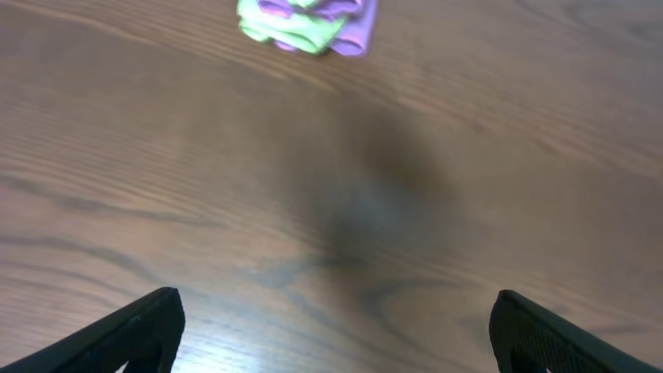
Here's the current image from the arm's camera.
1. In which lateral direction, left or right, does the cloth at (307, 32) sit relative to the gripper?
Left.
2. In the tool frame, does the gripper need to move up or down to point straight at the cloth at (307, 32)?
Up.
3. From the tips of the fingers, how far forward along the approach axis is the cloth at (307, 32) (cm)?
About 34.0 cm.
